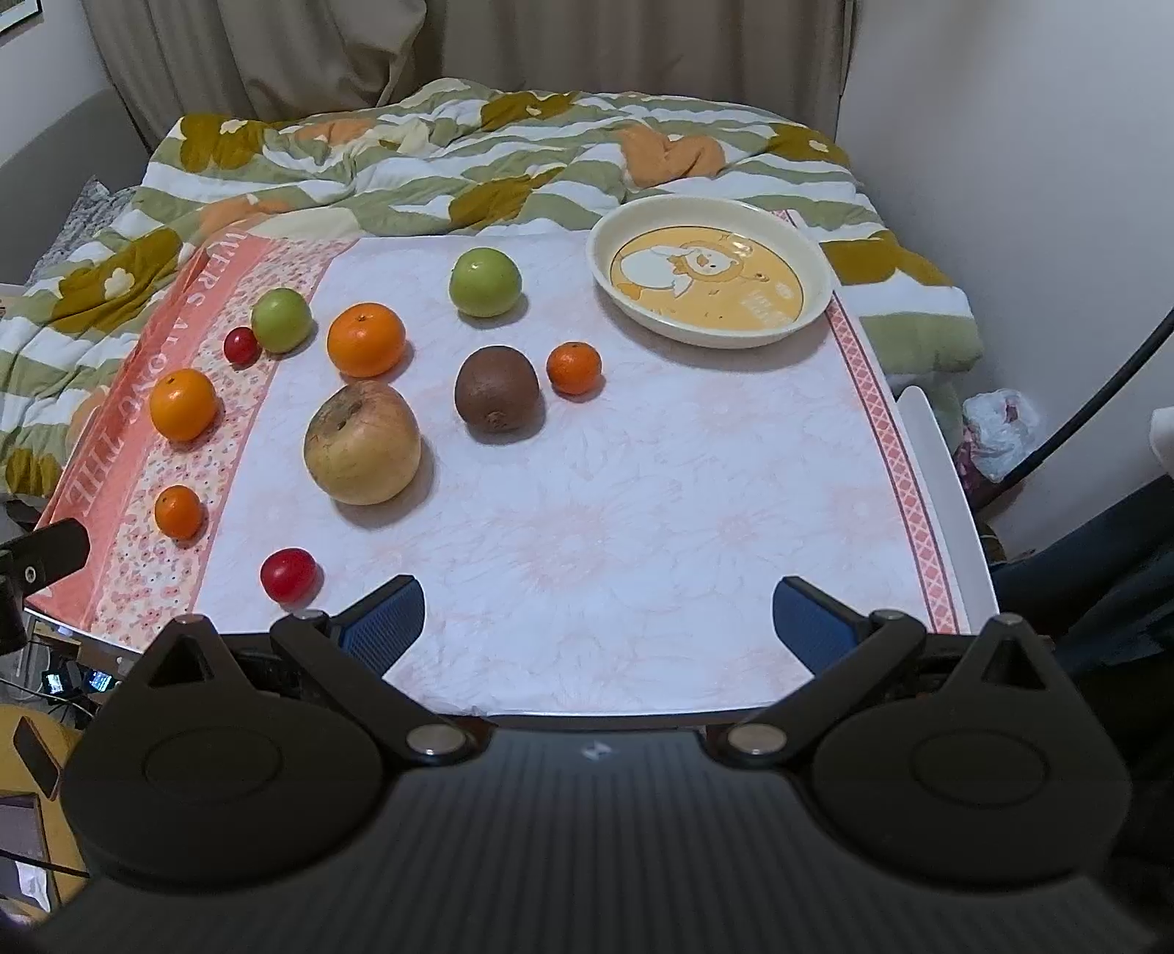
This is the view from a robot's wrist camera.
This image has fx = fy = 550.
The real width of the kiwi is roughly 53 millimetres.
The distance from the kiwi seen at (x=495, y=395) to the red tomato seen at (x=287, y=571) is 163 millimetres.
Out of the kiwi and the red tomato seen at (x=287, y=571), closest to the camera is the red tomato.
